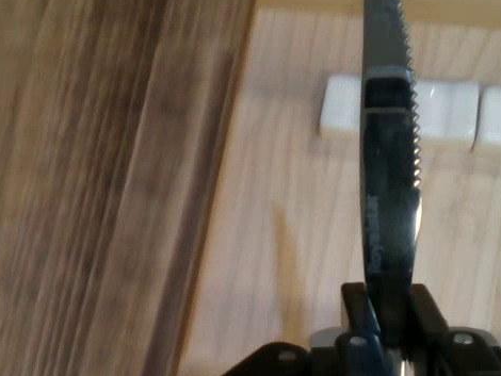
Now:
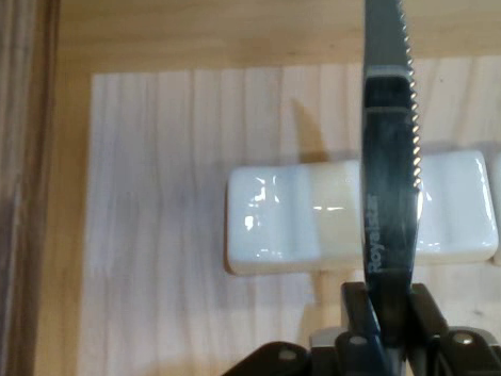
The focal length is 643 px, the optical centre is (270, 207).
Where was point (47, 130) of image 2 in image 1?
[249, 25]
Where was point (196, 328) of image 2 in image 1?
[294, 162]
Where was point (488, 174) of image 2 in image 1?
[479, 97]
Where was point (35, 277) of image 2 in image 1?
[236, 91]
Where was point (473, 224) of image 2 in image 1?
[464, 123]
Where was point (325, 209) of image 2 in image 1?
hidden
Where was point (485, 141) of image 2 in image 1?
[485, 81]
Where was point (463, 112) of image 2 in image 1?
[476, 62]
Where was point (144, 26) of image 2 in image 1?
out of view
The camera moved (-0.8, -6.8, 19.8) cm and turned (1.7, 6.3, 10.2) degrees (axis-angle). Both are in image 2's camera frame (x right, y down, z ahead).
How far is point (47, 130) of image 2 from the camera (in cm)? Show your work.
In image 1: (249, 25)
Lens distortion: small
Without the rotation = (249, 25) rotated by (-1.7, -6.3, -10.2) degrees = (148, 56)
Shift in x = 148 − 47 = 101 px
Pixels from centre = 148 − 270 = -122 px
Depth = (focal length × move right − pixels from centre × move ahead) / shift = (643 × (-0.8) − (-122) × 19.8) / 101 = (-514.4 − (-2415.6)) / 101 = 1901.2 / 101 = 18.8 cm
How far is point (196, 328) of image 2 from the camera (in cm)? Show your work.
In image 1: (294, 162)
Lens distortion: small
Without the rotation = (294, 162) rotated by (-1.7, -6.3, -10.2) degrees = (217, 184)
Shift in y = 184 − 328 = -144 px
Pixels from centre = 184 − 207 = -23 px
Depth = (focal length × move down − pixels from centre × move ahead) / shift = (643 × (-6.8) − (-23) × 19.8) / (-144) = (-4372.4 − (-455.4)) / (-144) = -3917 / (-144) = 27.2 cm
